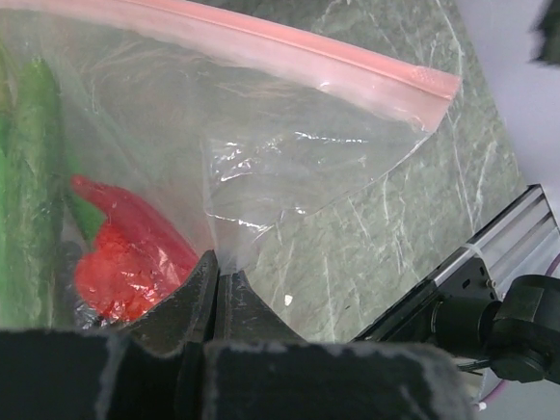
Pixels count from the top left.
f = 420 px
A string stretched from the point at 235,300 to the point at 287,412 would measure 7 cm.
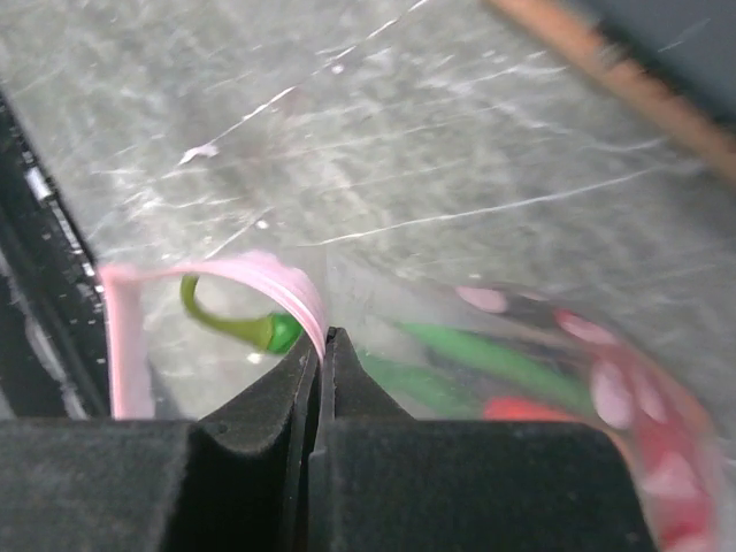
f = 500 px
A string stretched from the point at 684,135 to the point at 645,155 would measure 3 cm.
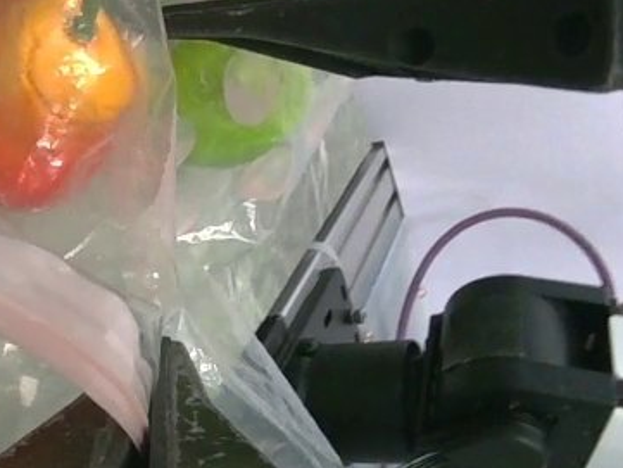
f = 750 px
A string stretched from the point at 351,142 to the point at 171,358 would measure 46 cm.
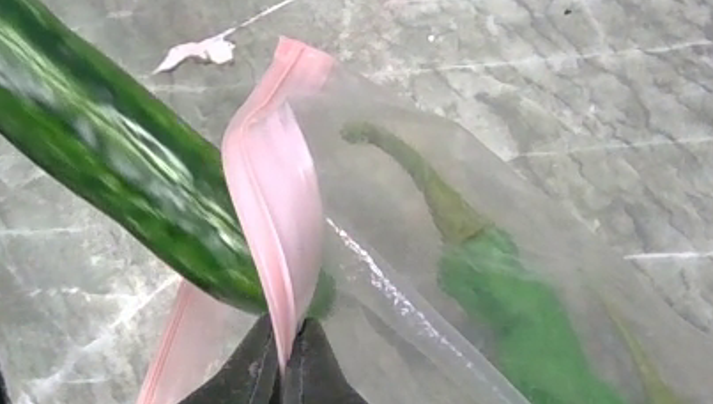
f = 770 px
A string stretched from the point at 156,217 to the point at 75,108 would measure 3 cm.
